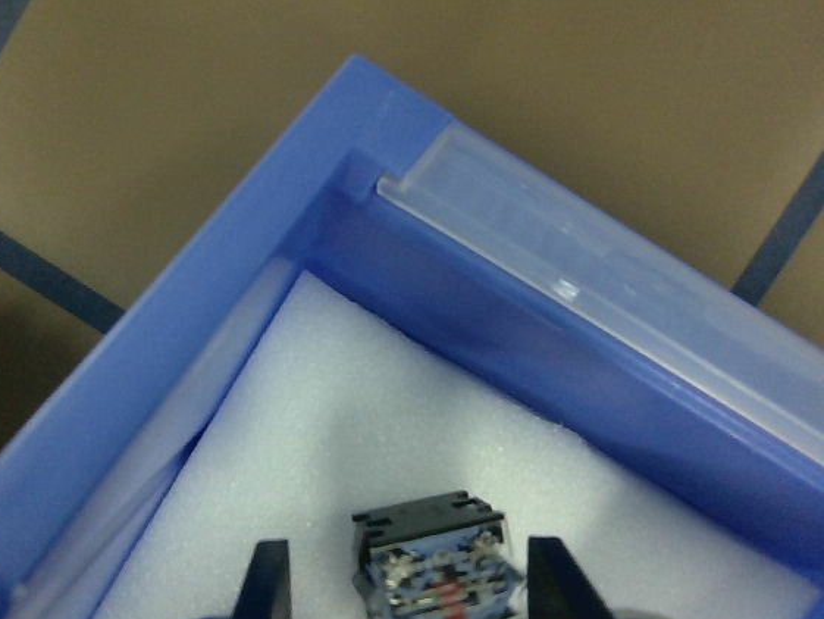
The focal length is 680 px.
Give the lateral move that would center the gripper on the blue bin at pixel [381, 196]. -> Roughly 7 mm left for the blue bin.
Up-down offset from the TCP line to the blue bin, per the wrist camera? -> Go 87 mm up.
